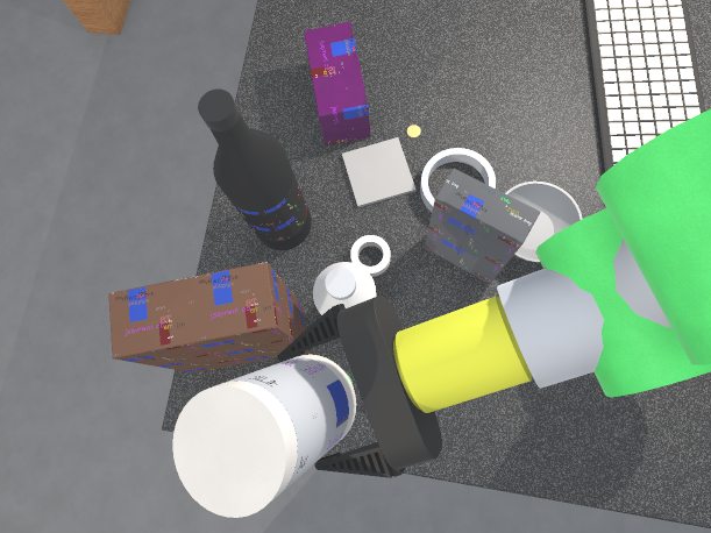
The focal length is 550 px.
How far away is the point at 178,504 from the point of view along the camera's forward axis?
4.086 feet

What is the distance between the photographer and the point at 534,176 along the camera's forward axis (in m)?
0.73

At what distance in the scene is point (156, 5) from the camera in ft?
5.20

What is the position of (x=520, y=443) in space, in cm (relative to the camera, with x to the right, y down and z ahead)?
(18.7, 20.2, 65.0)

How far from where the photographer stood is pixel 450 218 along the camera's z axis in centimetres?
56.7

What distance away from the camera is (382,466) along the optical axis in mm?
353

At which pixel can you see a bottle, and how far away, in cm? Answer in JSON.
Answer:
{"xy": [255, 175], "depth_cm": 51.9}

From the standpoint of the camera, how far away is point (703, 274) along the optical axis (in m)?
0.22

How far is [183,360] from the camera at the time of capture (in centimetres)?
56.6

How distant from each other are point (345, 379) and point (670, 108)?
596mm

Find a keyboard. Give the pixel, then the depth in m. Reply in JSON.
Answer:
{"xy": [635, 32], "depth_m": 0.753}

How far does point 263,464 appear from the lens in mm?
284

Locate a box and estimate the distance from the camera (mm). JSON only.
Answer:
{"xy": [477, 226], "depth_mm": 547}

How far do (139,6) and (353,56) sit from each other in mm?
1209

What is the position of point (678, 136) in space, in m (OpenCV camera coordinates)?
(0.126, -0.051, 0.221)
